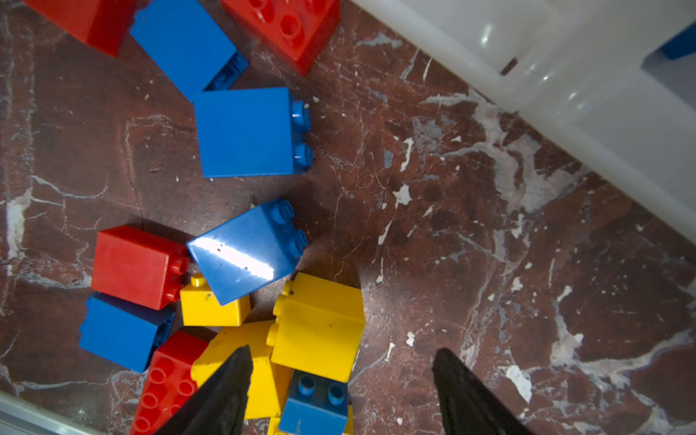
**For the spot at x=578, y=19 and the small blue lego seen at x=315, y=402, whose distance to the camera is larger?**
small blue lego seen at x=315, y=402

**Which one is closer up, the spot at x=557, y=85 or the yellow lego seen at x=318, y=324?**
spot at x=557, y=85

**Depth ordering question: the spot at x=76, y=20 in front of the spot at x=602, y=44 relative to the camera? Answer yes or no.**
no

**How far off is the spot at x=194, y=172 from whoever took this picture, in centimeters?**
13.5

